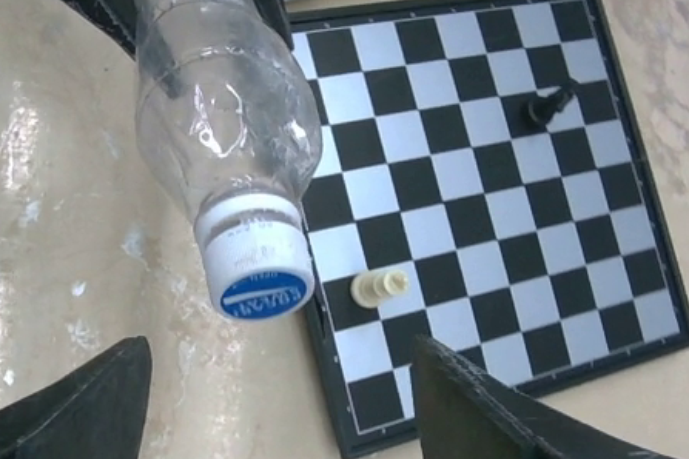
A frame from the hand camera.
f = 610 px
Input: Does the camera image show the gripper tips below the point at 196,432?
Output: No.
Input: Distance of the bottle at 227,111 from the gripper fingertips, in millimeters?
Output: 74 mm from the fingertips.
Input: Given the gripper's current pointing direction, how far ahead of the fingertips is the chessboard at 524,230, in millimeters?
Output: Something like 241 mm.
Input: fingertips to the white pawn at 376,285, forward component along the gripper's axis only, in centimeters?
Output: 16.1 cm along the approach axis.
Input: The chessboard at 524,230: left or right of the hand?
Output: Easy: right.
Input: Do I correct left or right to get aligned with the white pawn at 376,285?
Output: Right, judging by the image.
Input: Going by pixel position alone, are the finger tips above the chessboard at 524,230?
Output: No.
